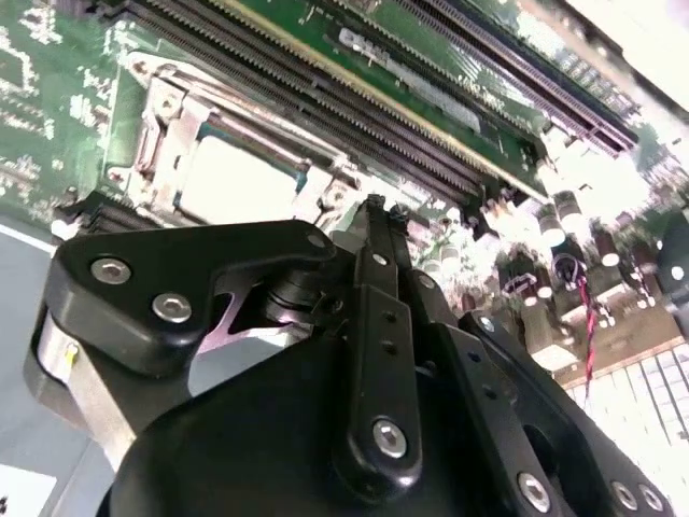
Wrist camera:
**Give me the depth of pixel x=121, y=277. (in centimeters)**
around 7.2 centimeters

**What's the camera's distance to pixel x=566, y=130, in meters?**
around 0.140 meters

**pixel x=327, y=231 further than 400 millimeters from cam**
nope

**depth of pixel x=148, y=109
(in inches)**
around 5.9 inches

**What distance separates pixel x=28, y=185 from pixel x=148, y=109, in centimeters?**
around 8.9 centimeters

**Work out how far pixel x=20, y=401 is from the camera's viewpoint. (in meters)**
around 0.175 meters

